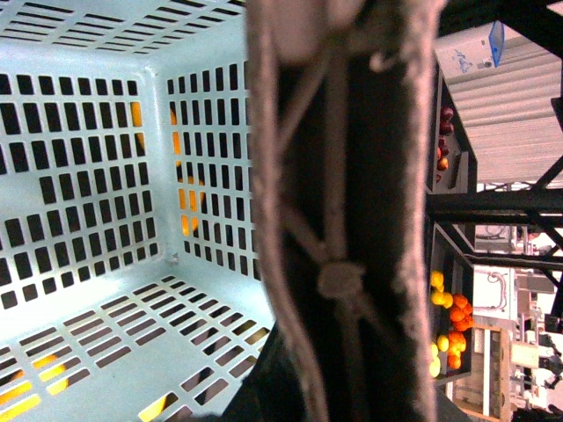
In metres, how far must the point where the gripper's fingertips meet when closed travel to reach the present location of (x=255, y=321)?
0.203

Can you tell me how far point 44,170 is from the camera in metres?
0.256

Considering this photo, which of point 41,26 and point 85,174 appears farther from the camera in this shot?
point 85,174

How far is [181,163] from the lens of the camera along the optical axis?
0.318m

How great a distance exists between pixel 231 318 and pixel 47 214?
163 mm

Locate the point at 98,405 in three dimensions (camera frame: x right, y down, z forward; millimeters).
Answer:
(-111, 116, 212)

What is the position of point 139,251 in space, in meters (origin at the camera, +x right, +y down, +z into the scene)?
(-0.130, 0.033, 0.322)

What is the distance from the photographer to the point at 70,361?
24.3 cm

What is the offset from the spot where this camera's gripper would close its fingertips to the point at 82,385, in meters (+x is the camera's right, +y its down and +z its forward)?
(-0.137, 0.088, 0.122)

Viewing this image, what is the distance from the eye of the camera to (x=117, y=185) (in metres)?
0.299

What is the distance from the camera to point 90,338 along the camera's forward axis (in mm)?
264

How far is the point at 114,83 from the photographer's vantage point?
286 millimetres

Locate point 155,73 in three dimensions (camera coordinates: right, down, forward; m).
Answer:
(-0.107, -0.121, 0.297)

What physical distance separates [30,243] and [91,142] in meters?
0.088

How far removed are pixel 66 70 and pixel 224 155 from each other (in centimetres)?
12.9

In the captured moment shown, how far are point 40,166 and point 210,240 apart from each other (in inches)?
5.65

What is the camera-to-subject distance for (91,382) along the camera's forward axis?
0.226 meters

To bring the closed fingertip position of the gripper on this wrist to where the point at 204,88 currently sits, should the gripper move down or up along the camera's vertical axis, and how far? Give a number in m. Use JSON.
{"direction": "up", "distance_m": 0.123}

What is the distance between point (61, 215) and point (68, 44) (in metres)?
0.124

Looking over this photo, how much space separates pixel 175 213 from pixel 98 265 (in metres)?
0.081

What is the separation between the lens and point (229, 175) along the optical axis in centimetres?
29.1

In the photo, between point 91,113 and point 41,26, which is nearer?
point 41,26

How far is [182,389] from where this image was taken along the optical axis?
0.226 meters
